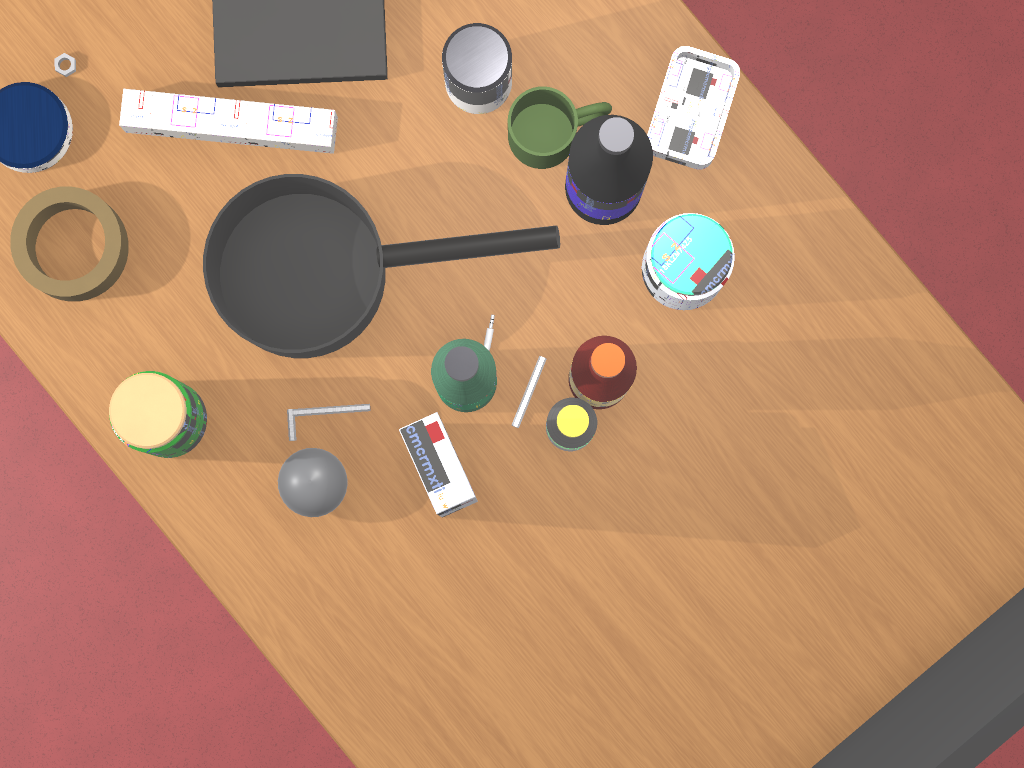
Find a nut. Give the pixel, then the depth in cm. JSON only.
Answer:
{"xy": [70, 69], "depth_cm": 244.2}

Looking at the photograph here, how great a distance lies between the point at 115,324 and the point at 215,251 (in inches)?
5.17

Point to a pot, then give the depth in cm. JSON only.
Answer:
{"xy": [318, 263], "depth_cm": 243.4}

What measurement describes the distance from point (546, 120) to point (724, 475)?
0.389 m

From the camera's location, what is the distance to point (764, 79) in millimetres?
3256

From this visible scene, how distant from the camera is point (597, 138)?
7.245 feet

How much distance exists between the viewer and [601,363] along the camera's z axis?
7.218 feet

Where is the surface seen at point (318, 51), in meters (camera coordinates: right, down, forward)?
(-0.189, -0.324, 2.429)

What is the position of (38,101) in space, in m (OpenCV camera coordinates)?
(-0.459, -0.274, 2.414)

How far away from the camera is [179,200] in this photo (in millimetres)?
2443

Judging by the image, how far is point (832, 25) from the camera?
3261mm

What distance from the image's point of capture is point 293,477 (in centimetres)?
236.1

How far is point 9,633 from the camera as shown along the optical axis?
3.206 m

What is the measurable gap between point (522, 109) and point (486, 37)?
0.126 m

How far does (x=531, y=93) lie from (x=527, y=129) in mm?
70

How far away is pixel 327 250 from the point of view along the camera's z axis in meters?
2.435
